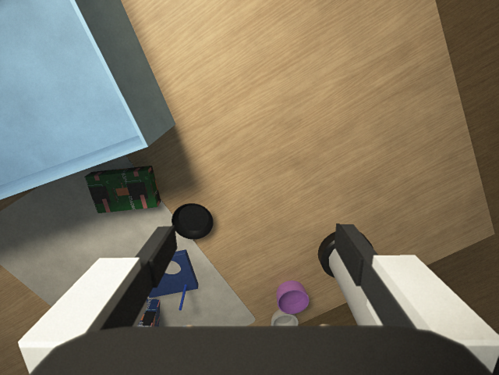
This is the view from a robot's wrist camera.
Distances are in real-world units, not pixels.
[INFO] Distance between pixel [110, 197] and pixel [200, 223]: 14 cm
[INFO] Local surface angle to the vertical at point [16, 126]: 90 degrees
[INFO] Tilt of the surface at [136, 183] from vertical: 90 degrees
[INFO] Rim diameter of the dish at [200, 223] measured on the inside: 6 cm
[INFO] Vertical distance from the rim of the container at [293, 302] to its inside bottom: 2 cm
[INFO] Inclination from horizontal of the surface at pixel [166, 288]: 0 degrees
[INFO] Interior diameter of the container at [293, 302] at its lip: 5 cm
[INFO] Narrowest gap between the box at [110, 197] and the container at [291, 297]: 26 cm
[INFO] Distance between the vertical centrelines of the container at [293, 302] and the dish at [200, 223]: 23 cm
